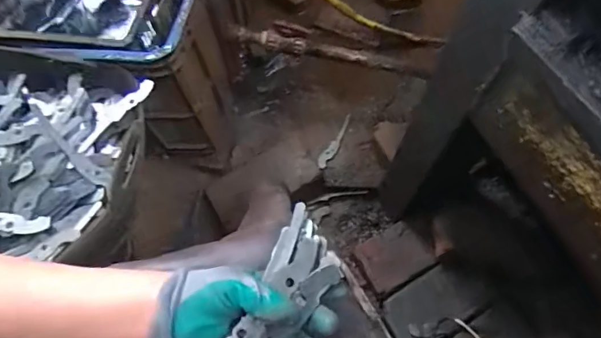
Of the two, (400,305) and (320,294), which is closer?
(320,294)

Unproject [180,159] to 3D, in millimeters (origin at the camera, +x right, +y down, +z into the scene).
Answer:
(-266, -22, 1007)

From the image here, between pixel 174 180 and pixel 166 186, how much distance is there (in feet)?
0.087

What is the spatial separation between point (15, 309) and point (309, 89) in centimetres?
87.3

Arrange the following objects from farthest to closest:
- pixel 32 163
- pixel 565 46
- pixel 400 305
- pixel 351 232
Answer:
pixel 351 232 → pixel 400 305 → pixel 32 163 → pixel 565 46

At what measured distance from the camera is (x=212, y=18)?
1.046 m

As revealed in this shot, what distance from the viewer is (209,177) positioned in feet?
3.415

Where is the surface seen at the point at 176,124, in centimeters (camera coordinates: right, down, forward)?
(-24.4, -9.0, 88.9)

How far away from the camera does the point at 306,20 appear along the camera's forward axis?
1.420 m

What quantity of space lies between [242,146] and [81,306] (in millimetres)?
673

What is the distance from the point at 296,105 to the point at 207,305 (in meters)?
0.807

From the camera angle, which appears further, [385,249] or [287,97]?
[287,97]

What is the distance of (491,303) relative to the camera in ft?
2.870

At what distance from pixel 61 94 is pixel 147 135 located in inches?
8.44

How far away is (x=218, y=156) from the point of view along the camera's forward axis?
39.74 inches

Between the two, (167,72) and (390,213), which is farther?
(390,213)

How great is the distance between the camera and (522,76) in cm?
43.9

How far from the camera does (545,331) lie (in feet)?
2.745

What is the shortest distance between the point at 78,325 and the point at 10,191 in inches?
12.42

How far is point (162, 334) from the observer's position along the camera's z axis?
403mm

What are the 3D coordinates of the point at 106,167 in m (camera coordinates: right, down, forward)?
(-0.281, -0.004, 0.662)

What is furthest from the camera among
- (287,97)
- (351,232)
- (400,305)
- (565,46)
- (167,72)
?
(287,97)

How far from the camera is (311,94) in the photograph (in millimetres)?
1146
